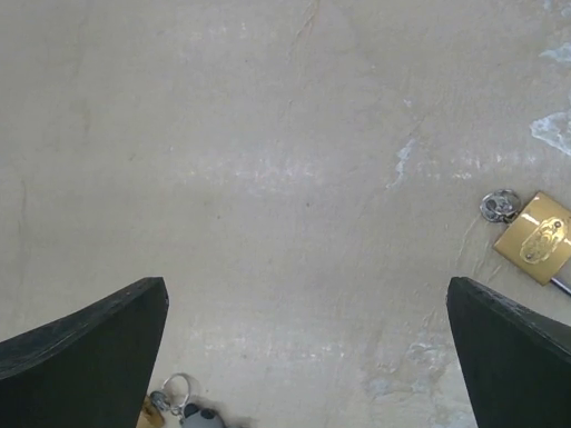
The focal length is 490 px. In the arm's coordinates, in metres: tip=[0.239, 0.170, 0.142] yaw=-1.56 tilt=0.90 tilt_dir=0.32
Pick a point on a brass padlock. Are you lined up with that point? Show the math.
Brass padlock: at (542, 238)
Going straight down, the gripper lands at: (390, 263)
Offset right in the picture ≈ 0.077 m
Offset up in the picture ≈ 0.015 m
Picture right, in the arm's axes = (cos(yaw), sin(yaw)) = (cos(-1.56), sin(-1.56)) = (0.011, -1.000)
Picture up, in the arm's axes = (-sin(yaw), cos(yaw)) = (1.000, 0.011)
Move = offset right × picture right + offset up × picture up = 0.077 × (0.011, -1.000) + 0.015 × (1.000, 0.011) = (0.016, -0.077) m
Target = tip + move = (0.239, 0.170) + (0.016, -0.077) = (0.255, 0.093) m
Distance to move = √(0.016² + (-0.077)²) = 0.079 m
Lined up (within 0.02 m)? 0.079 ≥ 0.02, so no
